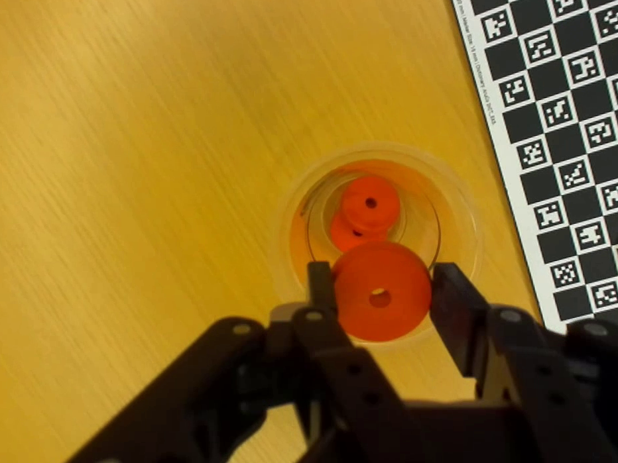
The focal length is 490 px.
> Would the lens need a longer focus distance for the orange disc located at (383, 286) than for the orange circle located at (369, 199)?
No
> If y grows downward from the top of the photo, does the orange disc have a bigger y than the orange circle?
Yes
